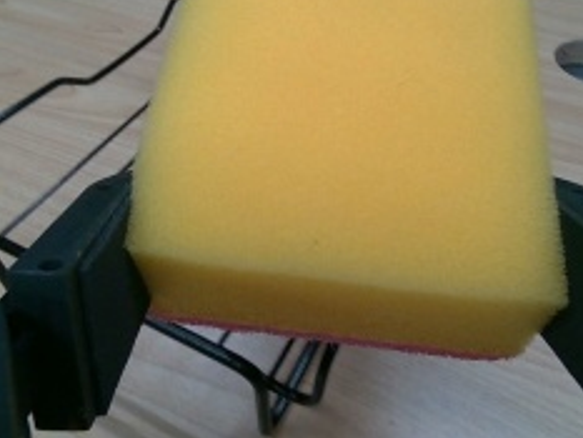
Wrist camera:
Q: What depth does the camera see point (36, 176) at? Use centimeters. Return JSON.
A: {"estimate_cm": 25.0}
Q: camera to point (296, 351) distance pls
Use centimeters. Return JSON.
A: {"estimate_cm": 19.1}
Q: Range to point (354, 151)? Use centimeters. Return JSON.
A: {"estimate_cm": 8.4}
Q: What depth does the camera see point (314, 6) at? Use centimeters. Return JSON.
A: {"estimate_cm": 9.5}
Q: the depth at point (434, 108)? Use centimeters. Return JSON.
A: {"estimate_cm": 8.8}
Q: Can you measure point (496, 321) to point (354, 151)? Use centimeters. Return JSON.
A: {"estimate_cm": 3.3}
